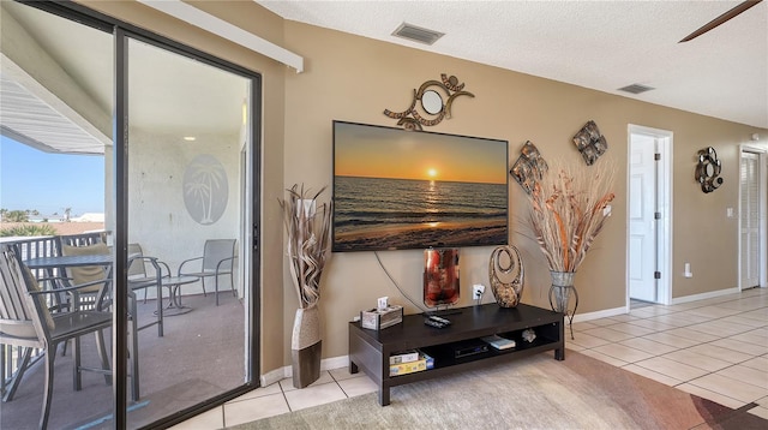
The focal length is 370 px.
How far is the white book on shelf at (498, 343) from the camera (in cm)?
273.0
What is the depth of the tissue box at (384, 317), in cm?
253.1
